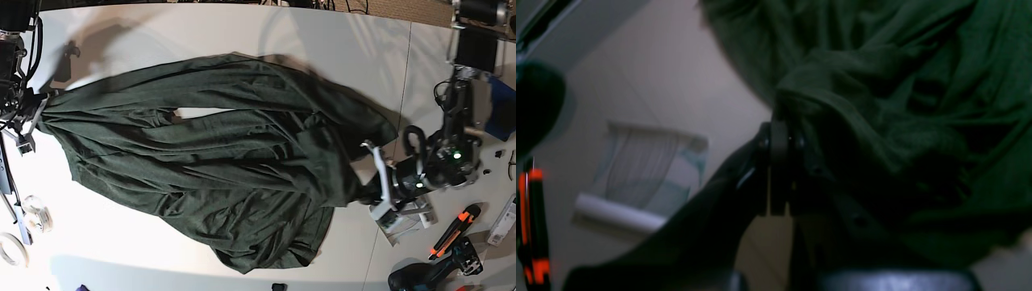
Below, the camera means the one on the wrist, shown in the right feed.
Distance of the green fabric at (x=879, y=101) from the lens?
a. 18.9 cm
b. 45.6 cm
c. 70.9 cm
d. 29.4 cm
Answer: a.
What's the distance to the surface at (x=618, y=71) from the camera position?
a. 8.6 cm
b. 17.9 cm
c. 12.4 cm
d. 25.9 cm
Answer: d.
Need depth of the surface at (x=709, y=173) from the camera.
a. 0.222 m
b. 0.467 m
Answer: a.
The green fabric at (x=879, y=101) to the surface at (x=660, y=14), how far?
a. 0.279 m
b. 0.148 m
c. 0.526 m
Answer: a.
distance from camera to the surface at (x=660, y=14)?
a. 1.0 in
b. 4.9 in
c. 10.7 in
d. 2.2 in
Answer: c.
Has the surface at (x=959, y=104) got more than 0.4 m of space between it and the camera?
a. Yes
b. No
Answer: b.
